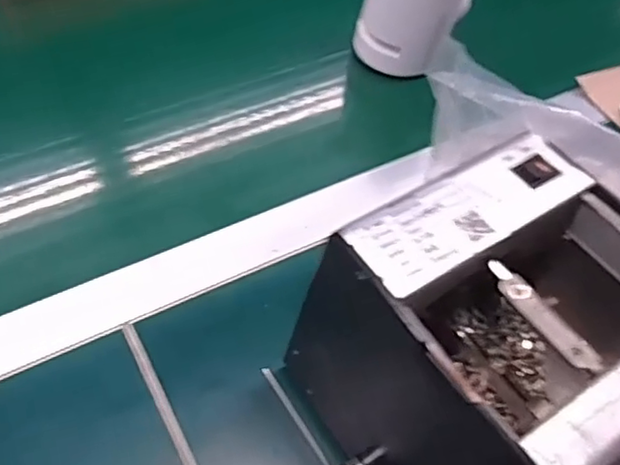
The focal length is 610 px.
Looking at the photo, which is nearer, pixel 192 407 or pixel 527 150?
pixel 527 150

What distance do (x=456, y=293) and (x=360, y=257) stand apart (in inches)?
3.37

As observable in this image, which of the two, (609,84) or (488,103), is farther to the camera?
(609,84)

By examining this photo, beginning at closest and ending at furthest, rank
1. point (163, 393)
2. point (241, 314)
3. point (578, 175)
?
point (578, 175) < point (163, 393) < point (241, 314)

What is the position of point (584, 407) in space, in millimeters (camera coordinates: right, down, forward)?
(94, 61, 235)

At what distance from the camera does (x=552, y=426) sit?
231 millimetres

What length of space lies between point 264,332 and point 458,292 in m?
0.130

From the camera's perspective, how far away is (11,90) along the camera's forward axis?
103.3 centimetres

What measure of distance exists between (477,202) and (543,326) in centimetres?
5.7

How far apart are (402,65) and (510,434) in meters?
0.387

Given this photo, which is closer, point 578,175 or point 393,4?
point 578,175

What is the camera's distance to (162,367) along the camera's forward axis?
366 mm

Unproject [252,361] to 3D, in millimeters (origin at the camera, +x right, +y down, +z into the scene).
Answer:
(-37, 79, 384)

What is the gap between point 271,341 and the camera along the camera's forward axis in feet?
1.290

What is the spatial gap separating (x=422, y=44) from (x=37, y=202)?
13.42 inches

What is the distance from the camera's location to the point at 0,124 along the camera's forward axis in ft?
3.405

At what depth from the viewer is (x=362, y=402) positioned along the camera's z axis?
1.139 feet

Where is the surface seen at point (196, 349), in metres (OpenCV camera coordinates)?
(-0.071, 0.072, 0.378)

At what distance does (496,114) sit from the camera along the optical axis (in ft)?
1.065

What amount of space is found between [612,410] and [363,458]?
0.138 meters

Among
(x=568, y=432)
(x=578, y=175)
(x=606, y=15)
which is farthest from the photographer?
(x=606, y=15)

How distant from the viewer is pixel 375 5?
20.89 inches

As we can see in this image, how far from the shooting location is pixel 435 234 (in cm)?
26.8
